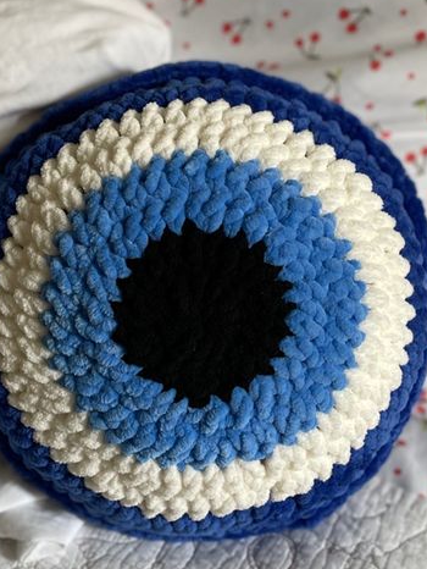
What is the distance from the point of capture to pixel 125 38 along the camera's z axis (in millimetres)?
785

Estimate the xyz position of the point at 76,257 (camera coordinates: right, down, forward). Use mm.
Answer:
(-85, -17, 651)

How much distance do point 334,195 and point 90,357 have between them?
7.2 inches

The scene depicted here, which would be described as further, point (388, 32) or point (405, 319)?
point (388, 32)

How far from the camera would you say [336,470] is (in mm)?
713

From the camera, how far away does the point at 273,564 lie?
77 cm

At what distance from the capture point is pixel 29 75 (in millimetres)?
752

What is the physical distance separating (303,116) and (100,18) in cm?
19

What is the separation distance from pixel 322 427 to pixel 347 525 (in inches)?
6.5

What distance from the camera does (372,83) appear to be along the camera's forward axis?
0.89 meters

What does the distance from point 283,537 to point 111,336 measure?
24 centimetres

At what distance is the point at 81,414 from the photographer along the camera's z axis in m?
0.67

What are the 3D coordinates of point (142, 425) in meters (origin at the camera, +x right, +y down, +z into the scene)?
(-0.04, 0.09, 0.65)

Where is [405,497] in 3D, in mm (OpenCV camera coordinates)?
(150, 166, 836)

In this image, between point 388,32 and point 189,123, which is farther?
point 388,32

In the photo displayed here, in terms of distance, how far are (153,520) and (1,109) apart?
0.31 m

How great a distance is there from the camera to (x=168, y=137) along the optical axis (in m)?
0.66

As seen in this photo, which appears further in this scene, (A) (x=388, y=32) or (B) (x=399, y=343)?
(A) (x=388, y=32)

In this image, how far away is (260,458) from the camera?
0.67 m

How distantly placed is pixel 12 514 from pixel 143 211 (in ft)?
0.88

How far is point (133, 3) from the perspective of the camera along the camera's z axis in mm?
870
